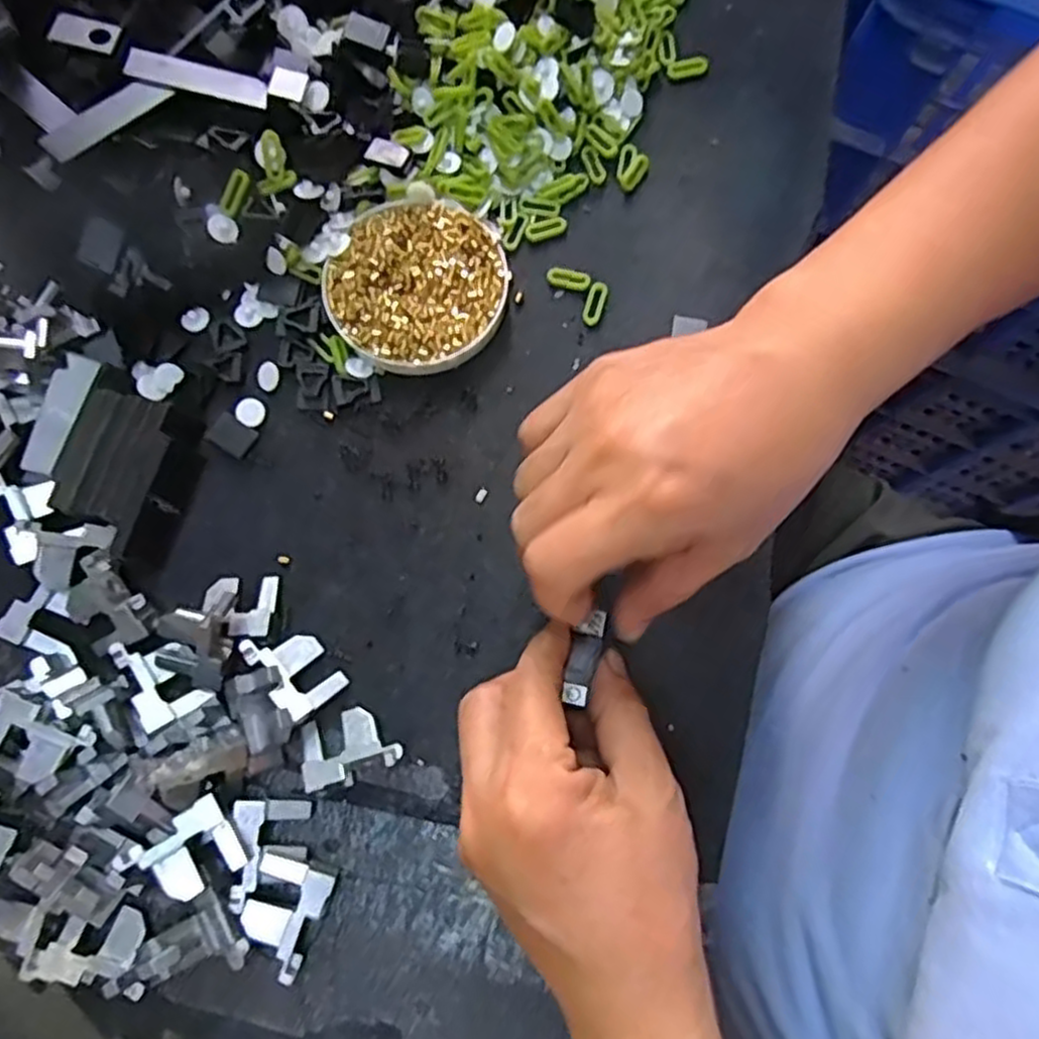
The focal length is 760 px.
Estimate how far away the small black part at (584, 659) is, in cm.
27.1
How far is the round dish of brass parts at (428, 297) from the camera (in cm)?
32.3
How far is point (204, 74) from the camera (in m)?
0.313
